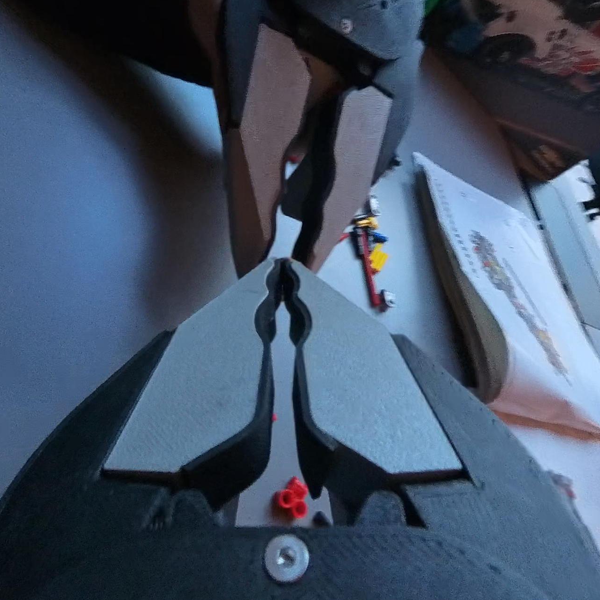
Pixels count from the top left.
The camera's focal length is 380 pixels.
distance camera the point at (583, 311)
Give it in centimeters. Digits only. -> 46.1
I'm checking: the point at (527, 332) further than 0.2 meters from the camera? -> Yes
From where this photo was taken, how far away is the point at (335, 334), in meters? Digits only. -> 0.096
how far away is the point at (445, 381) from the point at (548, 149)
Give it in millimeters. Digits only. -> 657
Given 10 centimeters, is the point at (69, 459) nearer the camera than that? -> Yes
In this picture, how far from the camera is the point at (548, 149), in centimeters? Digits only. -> 58.8
